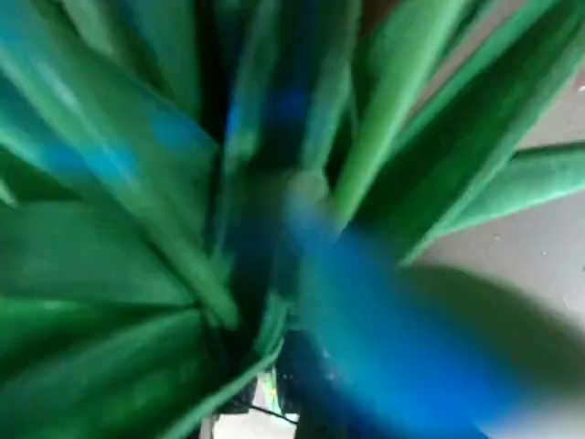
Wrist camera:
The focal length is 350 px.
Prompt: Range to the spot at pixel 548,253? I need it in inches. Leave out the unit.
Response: 4.9

